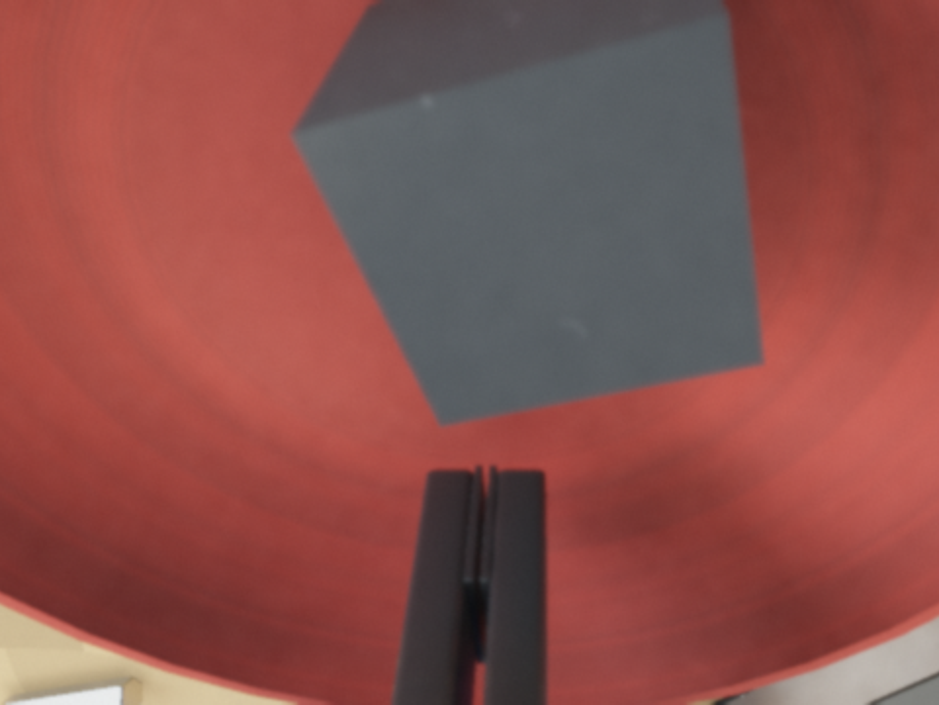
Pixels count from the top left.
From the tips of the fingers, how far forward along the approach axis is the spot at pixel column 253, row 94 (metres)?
0.019m.
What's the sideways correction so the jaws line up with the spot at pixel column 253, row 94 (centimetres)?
Left 2.8cm.
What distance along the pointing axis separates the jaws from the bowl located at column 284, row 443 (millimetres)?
15mm.
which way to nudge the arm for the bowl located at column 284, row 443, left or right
Left.
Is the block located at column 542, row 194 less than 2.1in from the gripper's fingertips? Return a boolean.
False
